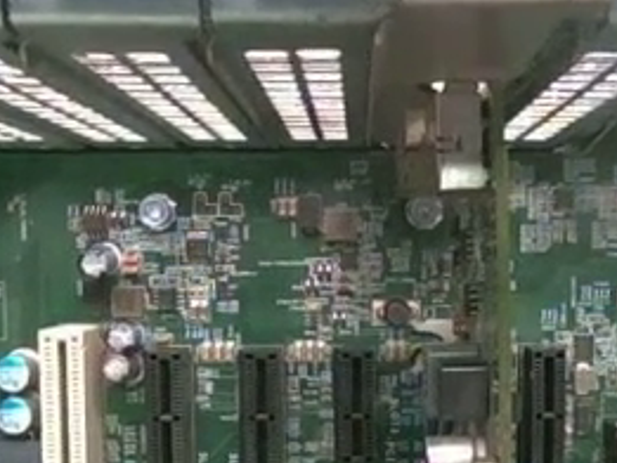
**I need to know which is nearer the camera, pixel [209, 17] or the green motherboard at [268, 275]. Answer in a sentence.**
Between pixel [209, 17] and the green motherboard at [268, 275], the lens is nearest to pixel [209, 17].

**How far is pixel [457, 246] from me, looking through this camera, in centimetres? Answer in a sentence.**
Measured from the camera, pixel [457, 246] is 20.6 centimetres away.

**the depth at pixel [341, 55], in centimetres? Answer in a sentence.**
The z-distance from the camera to pixel [341, 55] is 11.8 centimetres.

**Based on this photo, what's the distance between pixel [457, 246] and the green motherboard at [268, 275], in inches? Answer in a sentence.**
In the real scene, pixel [457, 246] and the green motherboard at [268, 275] are separated by 1.7 inches, point to point.

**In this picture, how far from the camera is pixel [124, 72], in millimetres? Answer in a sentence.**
The camera is separated from pixel [124, 72] by 127 millimetres.

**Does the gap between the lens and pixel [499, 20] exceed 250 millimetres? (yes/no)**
no

